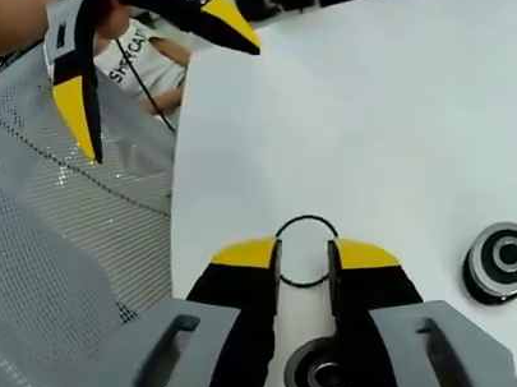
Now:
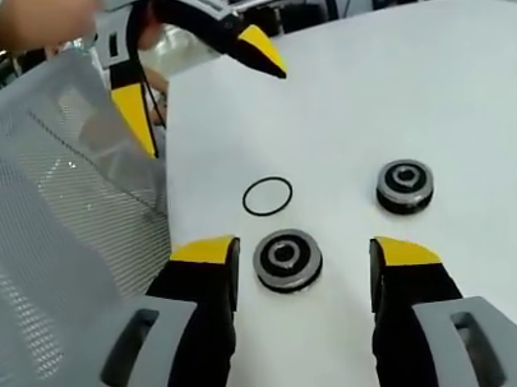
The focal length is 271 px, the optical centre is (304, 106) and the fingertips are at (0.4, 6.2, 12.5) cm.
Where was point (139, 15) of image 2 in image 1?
out of view
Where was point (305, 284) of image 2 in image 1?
out of view
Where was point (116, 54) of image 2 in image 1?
[63, 45]
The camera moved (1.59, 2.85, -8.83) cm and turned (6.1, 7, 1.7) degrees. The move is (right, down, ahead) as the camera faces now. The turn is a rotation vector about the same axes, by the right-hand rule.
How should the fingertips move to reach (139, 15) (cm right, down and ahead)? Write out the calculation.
Same point in image 1: out of view, so can't triangulate
Estimated depth: about 18.8 cm
Right of the camera: about -13.9 cm
Down from the camera: about -7.6 cm
Offset = (right, down, depth) - fingertips = (-13.9, -7.6, 18.8) - (0.4, 6.2, 12.5) = (-14.3, -13.8, 6.3) cm
Is that point where the fingertips would close? no
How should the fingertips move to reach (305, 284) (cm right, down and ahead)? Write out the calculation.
Same point in image 1: out of view, so can't triangulate
Estimated depth: about 13.5 cm
Right of the camera: about 0.1 cm
Down from the camera: about 10.5 cm
Offset = (right, down, depth) - fingertips = (0.1, 10.5, 13.5) - (0.4, 6.2, 12.5) = (-0.3, 4.3, 1.0) cm
Is that point where the fingertips would close? no
